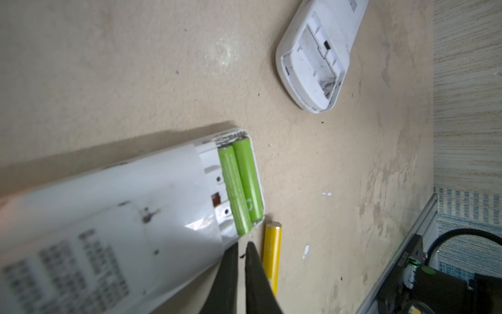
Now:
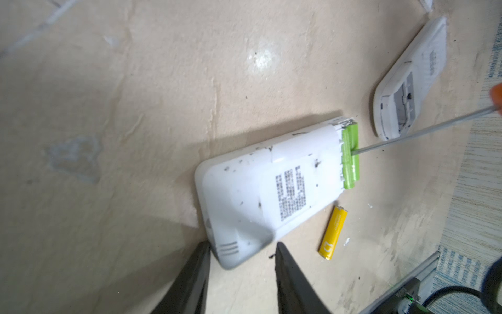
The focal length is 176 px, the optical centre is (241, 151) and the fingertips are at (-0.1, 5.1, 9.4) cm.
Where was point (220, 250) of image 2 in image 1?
out of view
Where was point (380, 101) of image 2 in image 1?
[282, 64]
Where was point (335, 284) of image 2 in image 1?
[307, 307]
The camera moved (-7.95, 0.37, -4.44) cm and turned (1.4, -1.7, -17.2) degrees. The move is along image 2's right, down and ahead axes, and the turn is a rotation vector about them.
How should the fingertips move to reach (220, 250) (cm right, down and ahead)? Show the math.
Same point in image 1: out of view, so can't triangulate
Depth by eye ≈ 8.8 cm
Right of the camera ≈ -1.0 cm
Down from the camera ≈ 4.6 cm
Offset = (right, down, depth) − fingertips = (-1.0, 4.6, 8.8) − (-0.1, 5.1, 9.4) = (-0.9, -0.5, -0.6) cm
Between the fingers? yes
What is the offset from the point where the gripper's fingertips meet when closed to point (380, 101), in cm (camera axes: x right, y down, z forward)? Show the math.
Same point in image 1: (282, 64)
Lens distortion: small
Without the rotation = (282, 64) rotated by (-1.4, 1.7, 17.2) degrees = (310, 85)
Parallax in x = 310 − 380 = -70 px
Pixels from centre = 310 − 241 = 69 px
Depth = (focal length × move right − pixels from centre × move ahead) ÷ parallax = (176 × (-7.95) − 69 × (-4.44)) ÷ (-70) = (-1399.2 − (-306.36)) ÷ (-70) = -1092.84 ÷ (-70) = 15.6 cm
Right of the camera ≈ 12.4 cm
Down from the camera ≈ -4.2 cm
Offset = (right, down, depth) − fingertips = (12.4, -4.2, 15.6) − (-0.1, 5.1, 9.4) = (12.5, -9.3, 6.2) cm
Between the fingers? no
